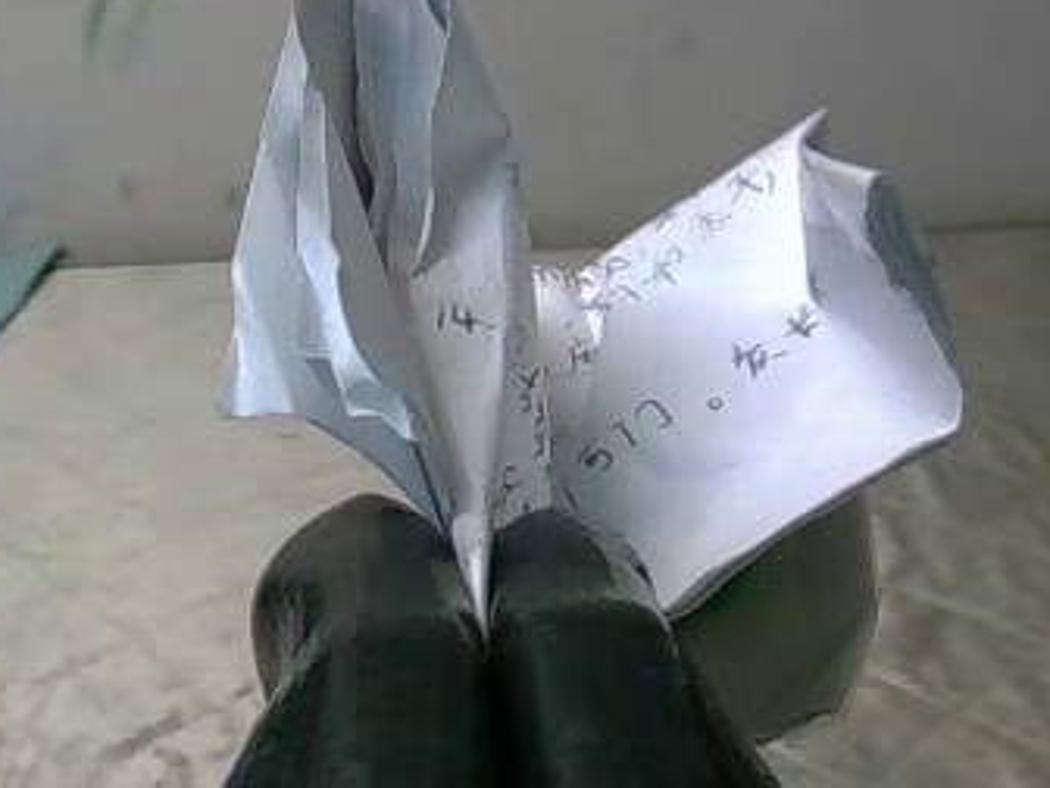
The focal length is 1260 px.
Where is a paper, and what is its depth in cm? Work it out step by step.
Location: (692, 389)
Opposite edges: (261, 150), (862, 483)
Size in the image = sqrt((862 - 261)^2 + (483 - 150)^2) = 687 px
Physical size: about 6.2 cm
Depth = focal length * physical size / size in the image = 1260 * 6.2 / 687 = 11.4 cm
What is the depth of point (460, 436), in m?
0.104
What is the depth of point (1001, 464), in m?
0.918
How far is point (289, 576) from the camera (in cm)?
9.1
